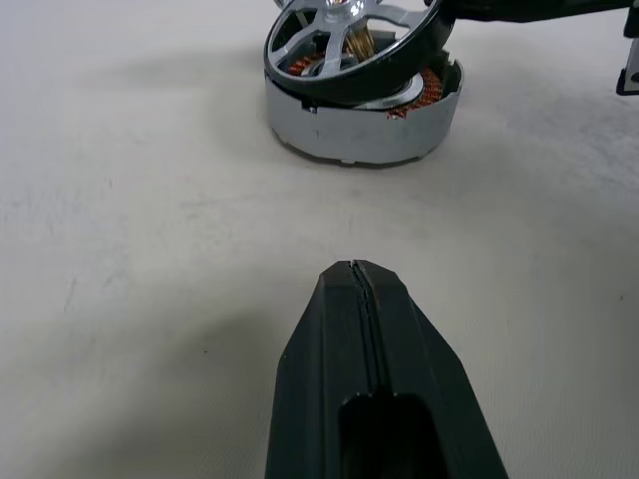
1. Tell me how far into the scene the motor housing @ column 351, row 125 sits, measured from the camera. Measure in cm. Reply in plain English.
It's about 16 cm away.
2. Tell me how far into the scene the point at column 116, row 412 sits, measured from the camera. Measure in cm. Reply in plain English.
It's about 10 cm away.
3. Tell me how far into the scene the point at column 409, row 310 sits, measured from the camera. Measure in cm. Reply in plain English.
It's about 7 cm away.
